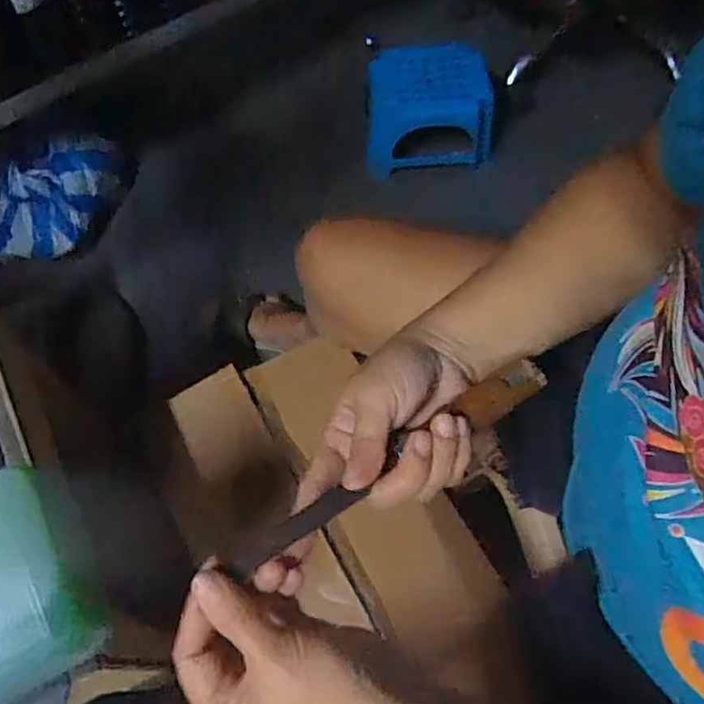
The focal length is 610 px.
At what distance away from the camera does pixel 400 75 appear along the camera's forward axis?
1197 mm

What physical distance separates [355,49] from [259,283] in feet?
2.068

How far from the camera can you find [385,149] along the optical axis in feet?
3.910

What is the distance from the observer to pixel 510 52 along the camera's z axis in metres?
1.277

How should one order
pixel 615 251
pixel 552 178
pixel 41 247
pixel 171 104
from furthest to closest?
pixel 552 178
pixel 171 104
pixel 41 247
pixel 615 251

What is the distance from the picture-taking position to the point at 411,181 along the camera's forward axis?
1483mm

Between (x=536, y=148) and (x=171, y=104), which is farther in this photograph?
(x=536, y=148)

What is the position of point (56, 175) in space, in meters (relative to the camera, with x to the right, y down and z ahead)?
(-0.555, -0.333, 1.086)

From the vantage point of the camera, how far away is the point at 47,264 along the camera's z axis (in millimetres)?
1152

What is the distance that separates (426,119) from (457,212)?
0.461 metres

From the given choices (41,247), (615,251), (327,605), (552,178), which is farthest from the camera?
(552,178)

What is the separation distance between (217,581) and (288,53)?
1.312 m

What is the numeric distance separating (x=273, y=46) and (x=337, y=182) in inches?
13.54

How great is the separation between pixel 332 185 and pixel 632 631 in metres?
1.279

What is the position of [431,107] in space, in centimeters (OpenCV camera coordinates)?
(15.1, -47.3, 116.1)

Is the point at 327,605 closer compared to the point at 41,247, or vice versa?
the point at 327,605

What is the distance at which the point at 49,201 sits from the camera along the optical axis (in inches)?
42.38

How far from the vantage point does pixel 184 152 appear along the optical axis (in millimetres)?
1290

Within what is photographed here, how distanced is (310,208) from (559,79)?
625 millimetres

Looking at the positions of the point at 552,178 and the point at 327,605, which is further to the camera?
the point at 552,178

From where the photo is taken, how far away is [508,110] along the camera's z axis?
1392 mm

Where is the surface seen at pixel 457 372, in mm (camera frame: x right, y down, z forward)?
(63, 11, 377)

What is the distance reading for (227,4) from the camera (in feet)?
3.478
